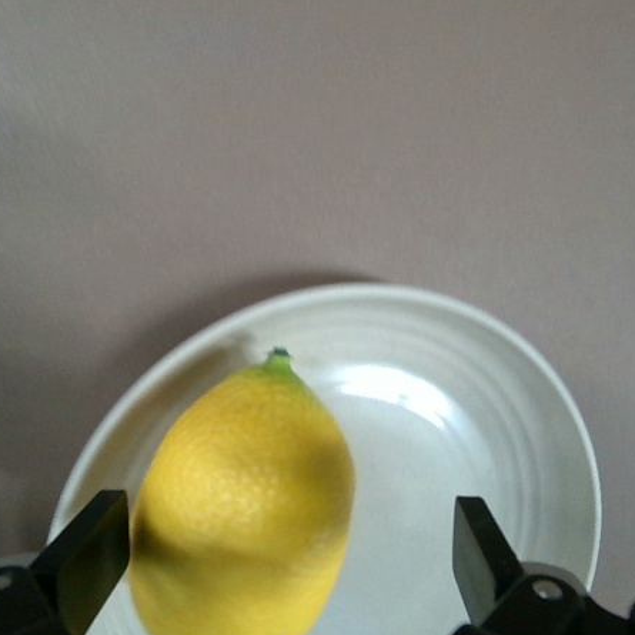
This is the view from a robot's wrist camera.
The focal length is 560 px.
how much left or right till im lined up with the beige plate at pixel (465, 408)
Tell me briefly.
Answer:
That's 6.1 cm to the right.
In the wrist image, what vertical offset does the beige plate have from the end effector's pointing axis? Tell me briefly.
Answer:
2.4 cm up relative to the gripper axis.
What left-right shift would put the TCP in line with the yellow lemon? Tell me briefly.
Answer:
Should be 1.0 cm to the left.
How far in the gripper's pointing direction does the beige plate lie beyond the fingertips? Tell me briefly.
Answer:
The beige plate: 4.0 cm.
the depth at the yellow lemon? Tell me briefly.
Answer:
It's 13.6 cm away.
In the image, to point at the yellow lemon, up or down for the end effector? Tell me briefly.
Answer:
Up, in the image.
